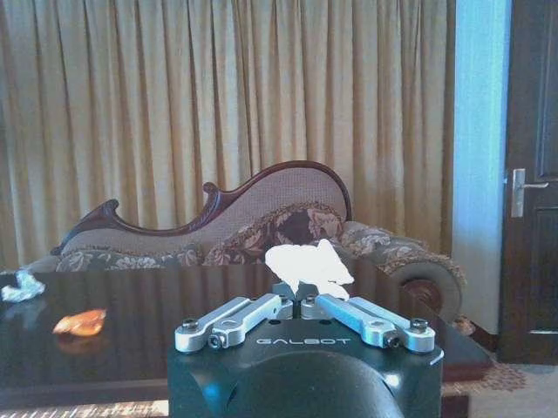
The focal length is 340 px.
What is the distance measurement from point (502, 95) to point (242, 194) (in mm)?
1428

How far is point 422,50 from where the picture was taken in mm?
2504

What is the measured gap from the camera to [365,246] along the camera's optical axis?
140.5 cm

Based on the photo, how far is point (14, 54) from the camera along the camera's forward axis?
7.427 feet

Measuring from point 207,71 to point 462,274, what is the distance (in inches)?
78.87

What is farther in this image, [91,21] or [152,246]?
[91,21]

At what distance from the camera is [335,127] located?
250.1cm

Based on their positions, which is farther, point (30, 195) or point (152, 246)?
point (30, 195)

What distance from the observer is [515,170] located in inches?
64.88

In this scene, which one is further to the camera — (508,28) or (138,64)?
(138,64)

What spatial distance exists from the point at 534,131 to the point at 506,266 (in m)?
0.670

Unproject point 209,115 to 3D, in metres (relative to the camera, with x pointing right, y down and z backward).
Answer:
(-0.455, -0.669, -2.366)

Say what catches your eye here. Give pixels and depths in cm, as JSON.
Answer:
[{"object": "orange scrap", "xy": [79, 323], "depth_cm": 46.8}]

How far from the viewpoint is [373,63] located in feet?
8.030

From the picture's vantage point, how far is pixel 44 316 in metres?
0.532

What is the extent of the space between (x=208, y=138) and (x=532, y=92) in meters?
1.856

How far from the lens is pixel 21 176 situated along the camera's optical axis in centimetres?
234.8

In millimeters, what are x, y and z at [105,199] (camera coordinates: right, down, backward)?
(-1210, -84, -2427)
